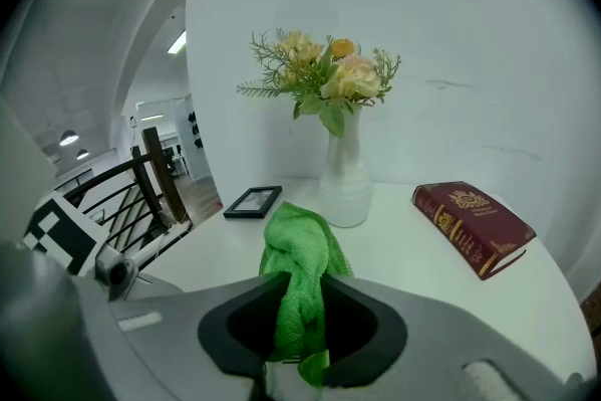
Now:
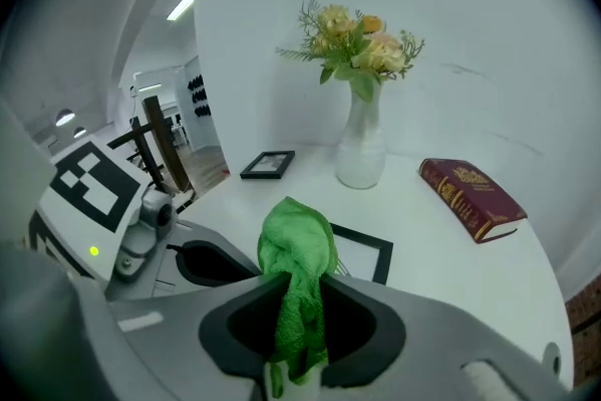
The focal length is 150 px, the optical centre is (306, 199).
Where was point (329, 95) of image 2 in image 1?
[312, 128]
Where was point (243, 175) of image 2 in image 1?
[226, 214]
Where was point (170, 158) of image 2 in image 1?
[167, 188]
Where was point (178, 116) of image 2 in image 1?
[178, 146]
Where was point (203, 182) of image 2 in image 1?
[201, 212]
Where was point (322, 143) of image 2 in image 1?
[310, 176]
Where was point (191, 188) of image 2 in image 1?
[188, 219]
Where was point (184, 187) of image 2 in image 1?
[180, 218]
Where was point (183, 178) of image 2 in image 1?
[179, 209]
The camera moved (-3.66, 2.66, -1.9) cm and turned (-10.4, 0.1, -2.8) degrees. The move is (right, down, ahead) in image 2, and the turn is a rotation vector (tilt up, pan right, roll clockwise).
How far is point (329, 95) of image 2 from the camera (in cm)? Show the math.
Match in image 1: (312, 128)
Lens distortion: too large to triangulate
Depth by eye ≈ 41.6 cm
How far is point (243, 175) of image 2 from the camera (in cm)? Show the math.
Match in image 1: (226, 214)
Lens distortion: too large to triangulate
Depth by eye ≈ 37.3 cm
